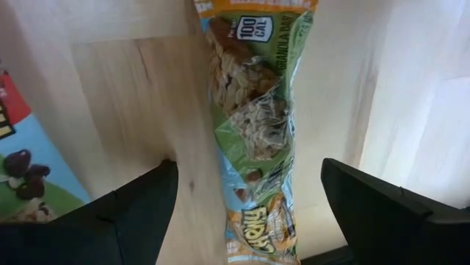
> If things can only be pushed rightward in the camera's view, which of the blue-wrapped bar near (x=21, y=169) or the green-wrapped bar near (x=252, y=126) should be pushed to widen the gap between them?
the green-wrapped bar
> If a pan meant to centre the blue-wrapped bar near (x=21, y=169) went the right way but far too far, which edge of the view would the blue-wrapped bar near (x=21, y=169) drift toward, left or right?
right
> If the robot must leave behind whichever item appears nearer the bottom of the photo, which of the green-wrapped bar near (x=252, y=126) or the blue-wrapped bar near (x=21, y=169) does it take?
the green-wrapped bar
